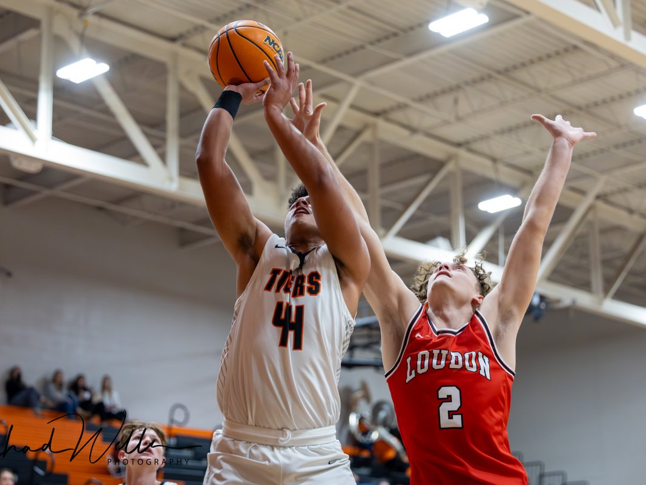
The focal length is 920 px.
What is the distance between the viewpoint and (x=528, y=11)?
964 centimetres

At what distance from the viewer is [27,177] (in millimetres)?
19351

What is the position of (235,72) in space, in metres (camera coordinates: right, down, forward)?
(-0.39, -0.75, 4.06)

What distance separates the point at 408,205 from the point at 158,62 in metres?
4.96

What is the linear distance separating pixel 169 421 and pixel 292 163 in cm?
1836

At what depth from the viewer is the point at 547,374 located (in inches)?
1068

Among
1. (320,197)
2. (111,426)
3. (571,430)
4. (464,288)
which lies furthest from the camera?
(571,430)

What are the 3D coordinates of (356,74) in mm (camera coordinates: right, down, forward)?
(537, -2708, 14794)

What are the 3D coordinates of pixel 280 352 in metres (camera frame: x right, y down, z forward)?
(-0.16, 0.41, 3.44)

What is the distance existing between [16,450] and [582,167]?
15584 mm

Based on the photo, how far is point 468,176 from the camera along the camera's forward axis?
19826 millimetres

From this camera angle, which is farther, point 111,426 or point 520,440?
point 520,440

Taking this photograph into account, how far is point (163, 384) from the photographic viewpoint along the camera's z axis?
838 inches

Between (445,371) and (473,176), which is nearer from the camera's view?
(445,371)

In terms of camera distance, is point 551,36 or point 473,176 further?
point 473,176

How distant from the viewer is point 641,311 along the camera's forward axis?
20.2 metres

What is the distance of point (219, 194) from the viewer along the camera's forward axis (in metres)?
3.72

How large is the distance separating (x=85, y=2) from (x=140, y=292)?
978 cm

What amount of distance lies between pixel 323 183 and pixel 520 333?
25.3 metres

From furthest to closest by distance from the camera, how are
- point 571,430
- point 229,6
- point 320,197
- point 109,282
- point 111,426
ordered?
point 571,430 > point 109,282 > point 111,426 > point 229,6 > point 320,197

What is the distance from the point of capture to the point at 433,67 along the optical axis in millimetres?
14759

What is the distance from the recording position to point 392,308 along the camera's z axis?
4.31 metres

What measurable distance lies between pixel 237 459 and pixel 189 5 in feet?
35.2
